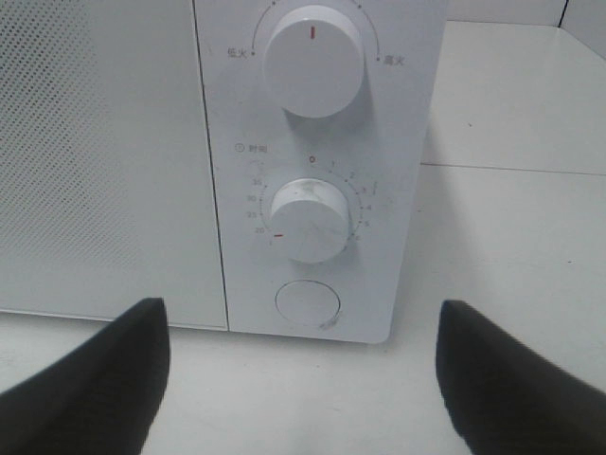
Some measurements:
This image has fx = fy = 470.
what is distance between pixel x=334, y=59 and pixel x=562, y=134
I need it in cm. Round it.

49 cm

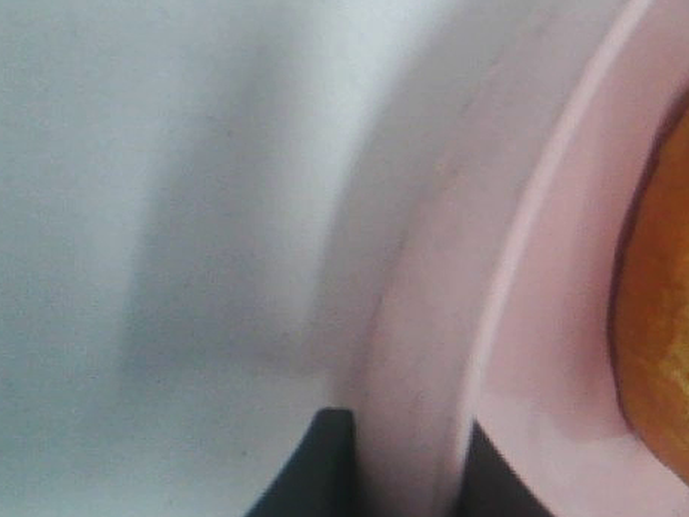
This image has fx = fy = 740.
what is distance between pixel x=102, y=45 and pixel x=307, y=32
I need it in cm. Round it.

3 cm

